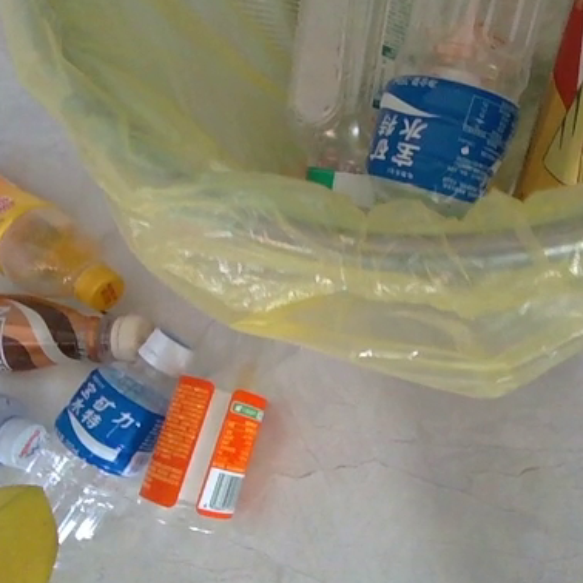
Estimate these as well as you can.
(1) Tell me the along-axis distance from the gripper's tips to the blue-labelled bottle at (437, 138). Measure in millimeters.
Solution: 194 millimeters
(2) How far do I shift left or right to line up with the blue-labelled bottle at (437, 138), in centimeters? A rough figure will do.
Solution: Right 4 centimeters
